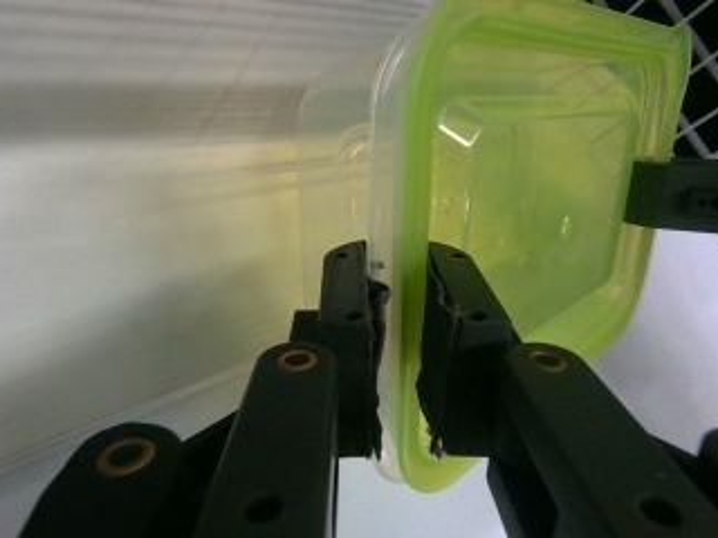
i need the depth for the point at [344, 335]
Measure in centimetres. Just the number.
7.7
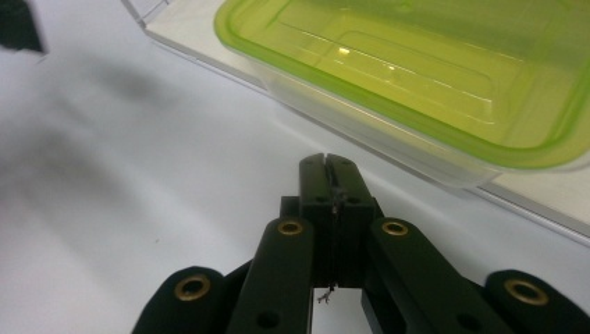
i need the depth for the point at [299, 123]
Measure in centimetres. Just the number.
18.5
